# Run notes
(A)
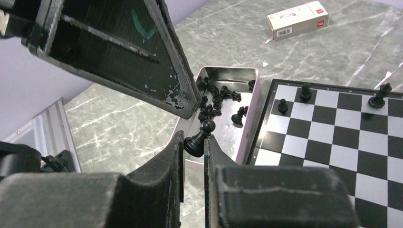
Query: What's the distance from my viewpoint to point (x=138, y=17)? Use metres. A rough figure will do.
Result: Maybe 0.11m.
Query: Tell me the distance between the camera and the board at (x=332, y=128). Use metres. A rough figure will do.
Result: That's 0.30m.
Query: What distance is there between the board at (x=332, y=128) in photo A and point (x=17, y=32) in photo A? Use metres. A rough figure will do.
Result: It's about 0.35m.
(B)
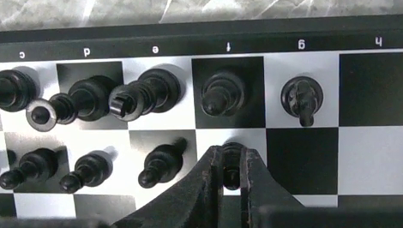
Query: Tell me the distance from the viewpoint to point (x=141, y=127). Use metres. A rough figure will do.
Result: Its depth is about 0.18m.
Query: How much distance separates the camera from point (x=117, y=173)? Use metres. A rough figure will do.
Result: About 0.18m from the camera.
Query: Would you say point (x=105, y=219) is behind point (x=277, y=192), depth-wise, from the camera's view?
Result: Yes.
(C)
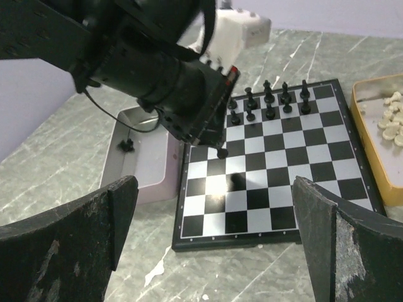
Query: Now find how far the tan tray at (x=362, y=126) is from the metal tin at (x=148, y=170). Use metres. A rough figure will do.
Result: Around 0.36m.
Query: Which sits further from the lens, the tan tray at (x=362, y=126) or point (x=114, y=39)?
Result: My answer is the tan tray at (x=362, y=126).
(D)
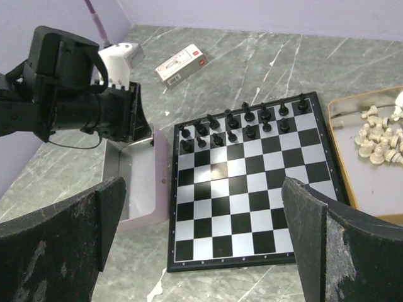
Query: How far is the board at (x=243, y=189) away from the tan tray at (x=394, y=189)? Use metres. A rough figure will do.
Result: Around 0.22m, point to point.
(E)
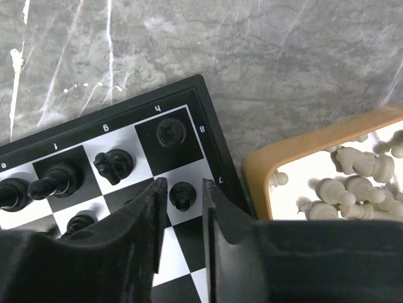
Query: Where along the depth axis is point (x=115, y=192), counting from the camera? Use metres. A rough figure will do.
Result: About 0.16m from the camera.
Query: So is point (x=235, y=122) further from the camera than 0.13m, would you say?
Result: Yes.
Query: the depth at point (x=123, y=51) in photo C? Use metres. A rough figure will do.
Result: The camera is 0.22m from point (x=123, y=51) in photo C.
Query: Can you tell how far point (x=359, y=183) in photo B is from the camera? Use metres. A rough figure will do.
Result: Around 0.16m.
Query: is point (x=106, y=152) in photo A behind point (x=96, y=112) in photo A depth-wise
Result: No.
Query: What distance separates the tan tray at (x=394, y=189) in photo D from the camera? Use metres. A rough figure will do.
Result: Approximately 0.37m.
